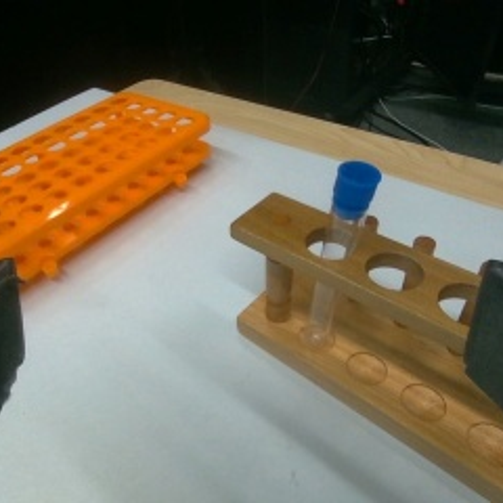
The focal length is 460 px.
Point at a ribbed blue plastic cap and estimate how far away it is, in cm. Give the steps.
Position in the image: (359, 177)
Opposite edges: (357, 162), (357, 216)
Apparent size = 216 - 162 = 54 px
Physical size ≈ 2.1 cm
Depth = focal length · physical size / apparent size = 460 · 2.1 / 54 = 17.9 cm
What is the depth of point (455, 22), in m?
1.533
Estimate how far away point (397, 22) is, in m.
1.768
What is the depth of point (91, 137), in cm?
39.5
